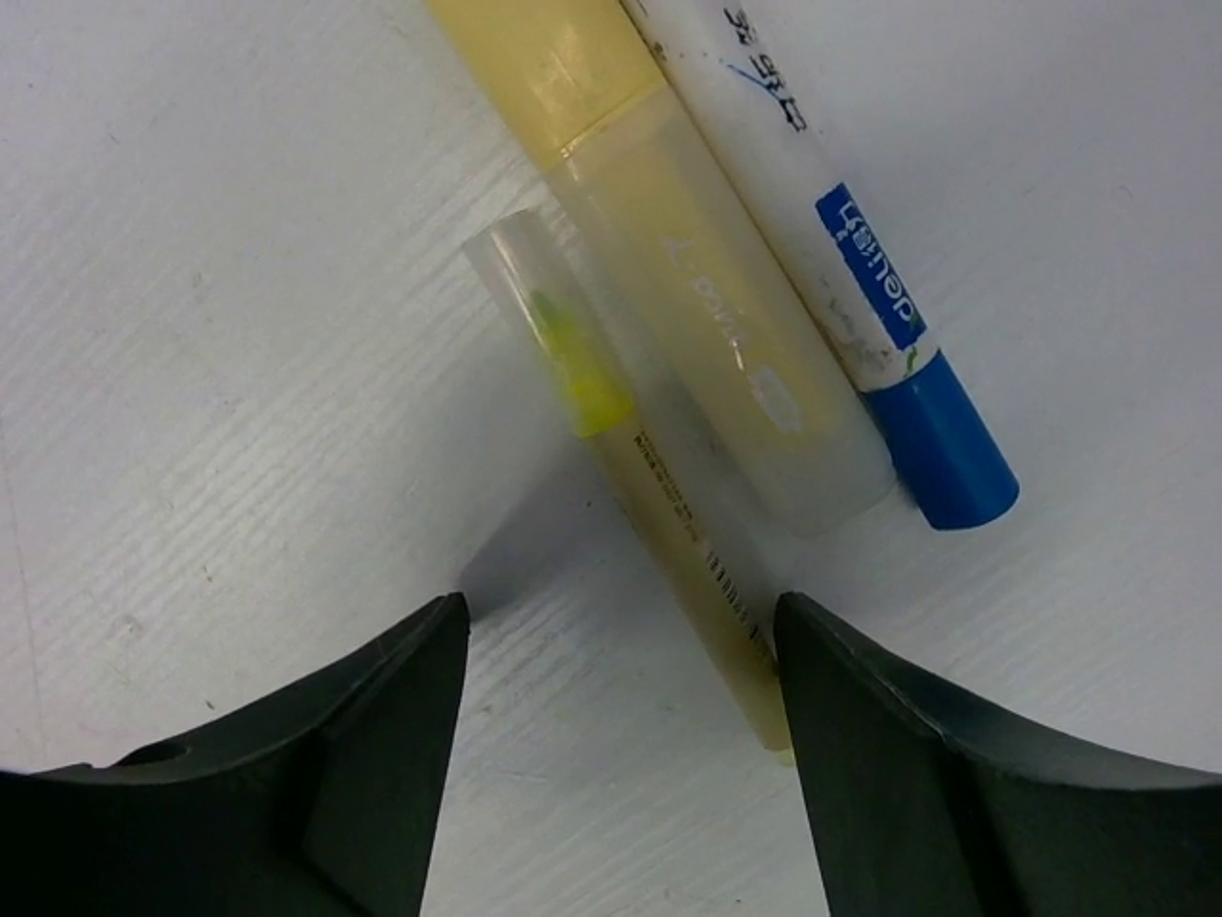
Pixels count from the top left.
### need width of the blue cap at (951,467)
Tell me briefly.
About 1.6 cm, judging by the image.

